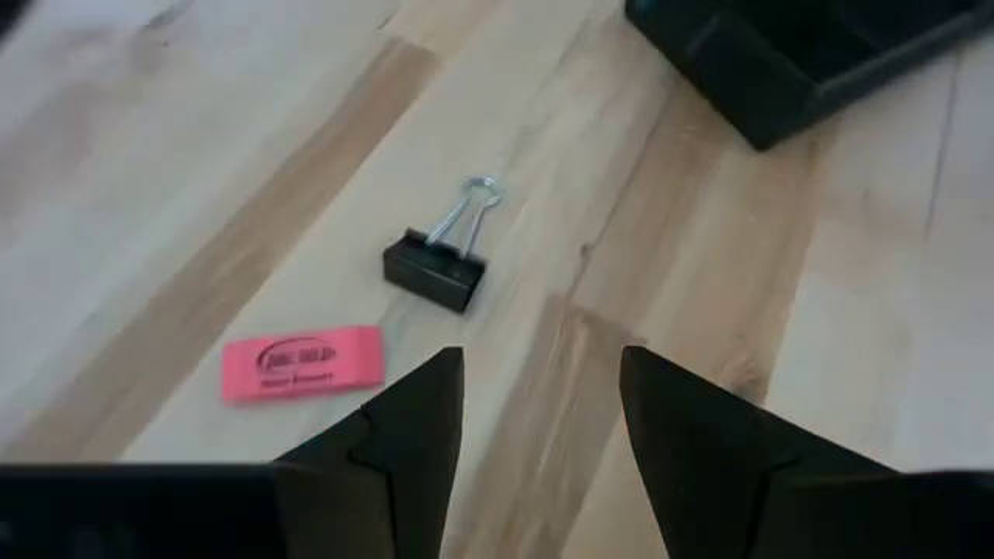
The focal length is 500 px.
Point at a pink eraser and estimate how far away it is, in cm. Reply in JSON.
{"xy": [303, 362], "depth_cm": 16.2}
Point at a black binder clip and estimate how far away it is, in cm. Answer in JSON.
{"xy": [438, 267], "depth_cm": 17.5}
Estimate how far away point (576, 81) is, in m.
0.23
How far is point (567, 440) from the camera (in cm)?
16.4
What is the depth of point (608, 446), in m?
0.16
